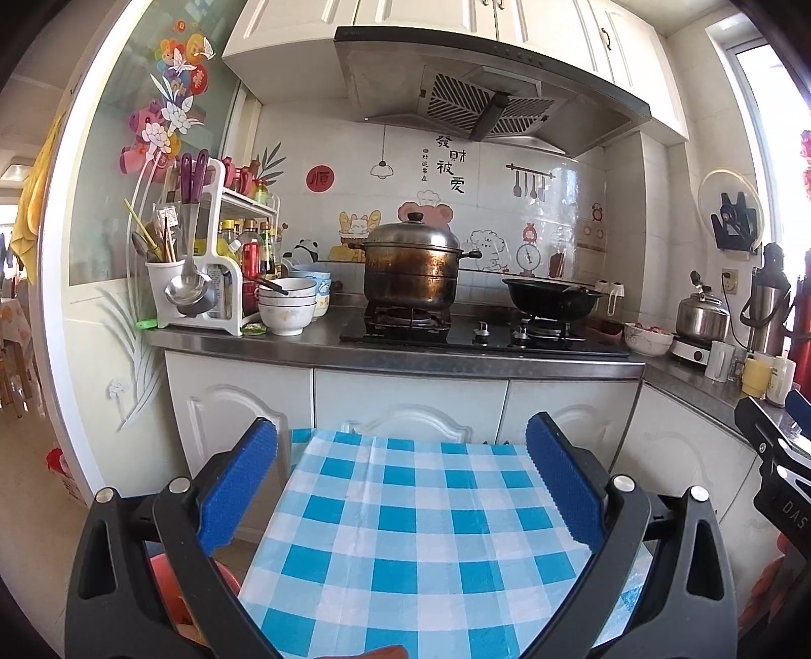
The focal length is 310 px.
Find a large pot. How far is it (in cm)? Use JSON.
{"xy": [412, 259], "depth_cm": 72.6}
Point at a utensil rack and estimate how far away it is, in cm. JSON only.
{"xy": [218, 199], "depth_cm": 53.2}
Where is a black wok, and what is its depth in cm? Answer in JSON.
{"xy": [553, 300], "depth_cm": 76.2}
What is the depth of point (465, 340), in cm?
68.6
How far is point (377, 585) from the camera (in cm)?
28.6
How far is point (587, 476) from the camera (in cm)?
6.9
